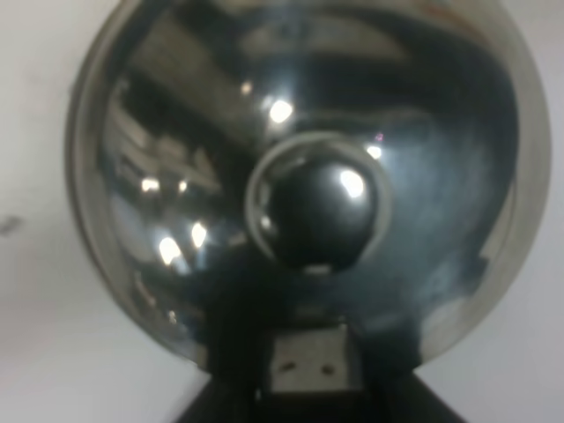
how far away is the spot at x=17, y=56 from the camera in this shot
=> about 21.9 centimetres
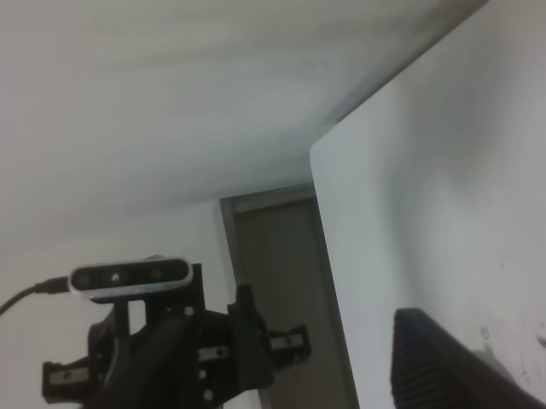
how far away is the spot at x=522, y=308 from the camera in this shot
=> about 32.1 centimetres
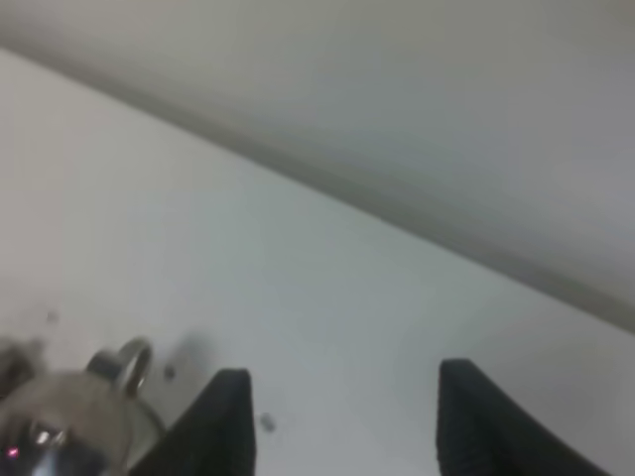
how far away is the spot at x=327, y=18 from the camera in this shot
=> about 42.4 centimetres
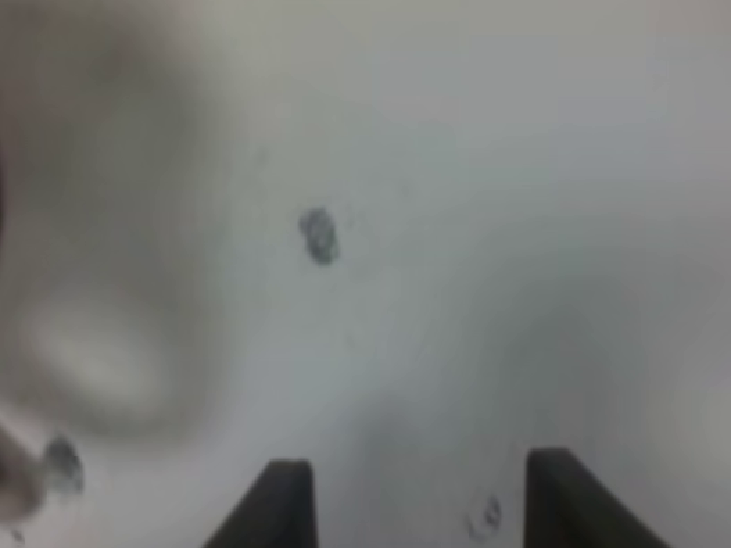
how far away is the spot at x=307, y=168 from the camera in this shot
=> about 19.5 centimetres
